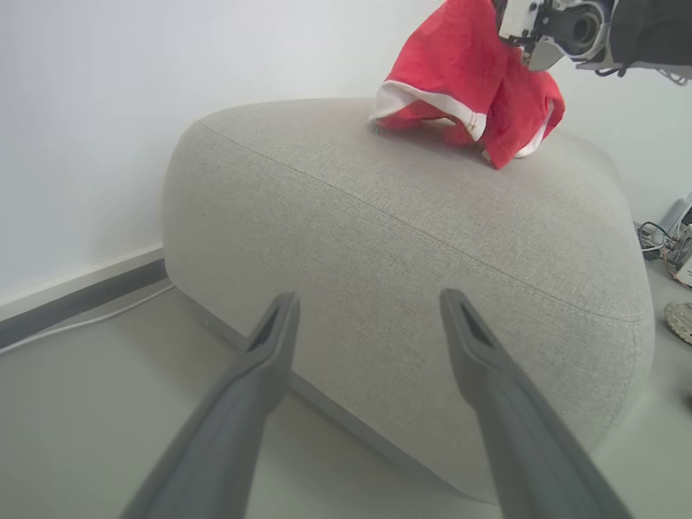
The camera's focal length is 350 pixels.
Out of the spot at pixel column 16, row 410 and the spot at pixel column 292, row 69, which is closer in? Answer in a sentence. It's the spot at pixel column 16, row 410.
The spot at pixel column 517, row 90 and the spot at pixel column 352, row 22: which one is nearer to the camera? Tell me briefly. Closer: the spot at pixel column 517, row 90
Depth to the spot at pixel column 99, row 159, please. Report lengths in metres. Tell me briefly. Depth: 0.519 m.
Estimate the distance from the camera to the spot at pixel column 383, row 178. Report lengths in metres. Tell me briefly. About 0.344 m from the camera.
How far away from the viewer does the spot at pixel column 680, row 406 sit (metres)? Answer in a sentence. I'd say 0.622 m.
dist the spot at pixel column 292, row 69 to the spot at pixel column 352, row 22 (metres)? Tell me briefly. Looks like 0.183 m.
